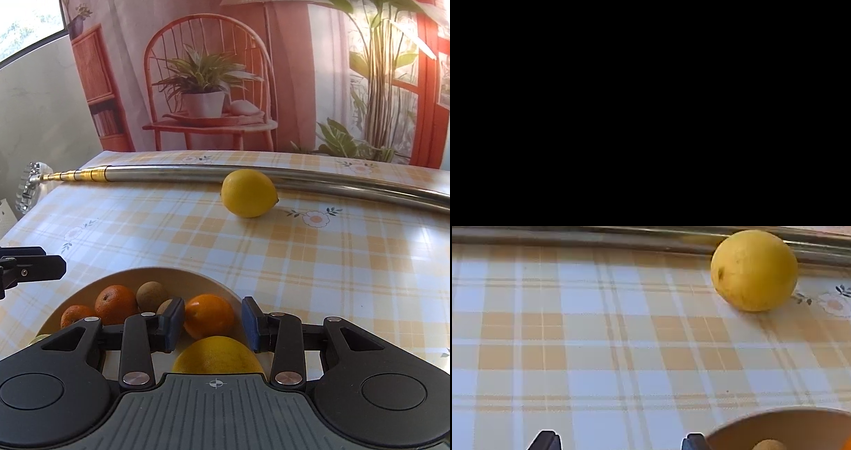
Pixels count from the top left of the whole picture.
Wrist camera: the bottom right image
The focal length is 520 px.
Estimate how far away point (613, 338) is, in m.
0.309
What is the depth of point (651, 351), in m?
0.305
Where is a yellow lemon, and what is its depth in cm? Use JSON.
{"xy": [754, 271], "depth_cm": 32.1}
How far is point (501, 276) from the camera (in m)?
0.342
